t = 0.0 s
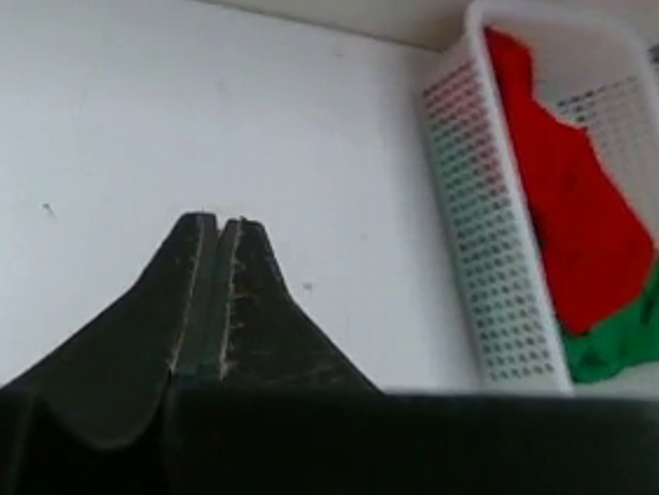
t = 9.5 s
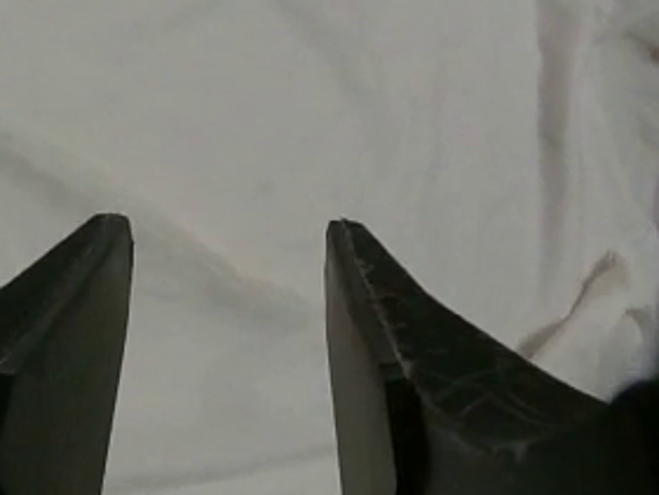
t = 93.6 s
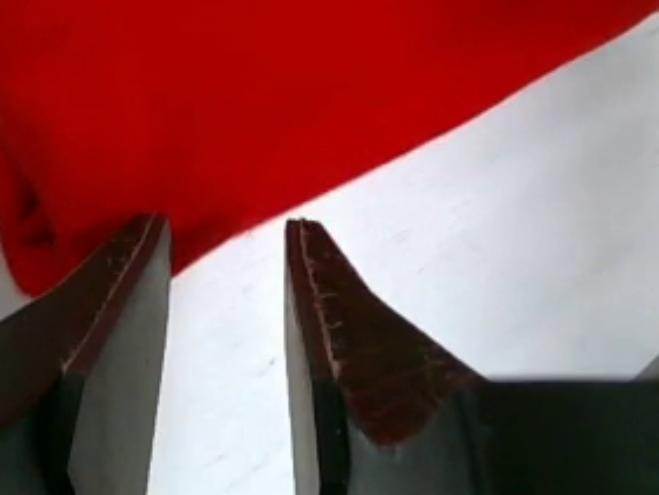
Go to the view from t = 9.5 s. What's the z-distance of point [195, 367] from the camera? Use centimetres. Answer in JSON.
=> {"result_cm": 33}
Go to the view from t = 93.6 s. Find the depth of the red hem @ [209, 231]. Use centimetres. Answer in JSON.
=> {"result_cm": 19}
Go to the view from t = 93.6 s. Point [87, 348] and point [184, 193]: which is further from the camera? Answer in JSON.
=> {"result": "point [184, 193]"}
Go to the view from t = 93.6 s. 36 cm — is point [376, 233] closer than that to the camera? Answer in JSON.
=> {"result": true}
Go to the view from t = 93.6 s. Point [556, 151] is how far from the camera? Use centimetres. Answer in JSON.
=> {"result_cm": 29}
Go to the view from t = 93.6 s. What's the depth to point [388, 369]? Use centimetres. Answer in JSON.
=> {"result_cm": 9}
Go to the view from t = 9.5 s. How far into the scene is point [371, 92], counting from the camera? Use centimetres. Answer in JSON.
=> {"result_cm": 40}
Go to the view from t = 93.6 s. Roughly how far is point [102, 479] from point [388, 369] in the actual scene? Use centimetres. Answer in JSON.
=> {"result_cm": 3}
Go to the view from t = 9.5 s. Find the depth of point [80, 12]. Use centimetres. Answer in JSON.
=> {"result_cm": 27}
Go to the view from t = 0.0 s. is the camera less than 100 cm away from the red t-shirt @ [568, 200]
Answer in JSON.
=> {"result": true}
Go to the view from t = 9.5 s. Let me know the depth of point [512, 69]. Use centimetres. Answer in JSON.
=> {"result_cm": 51}
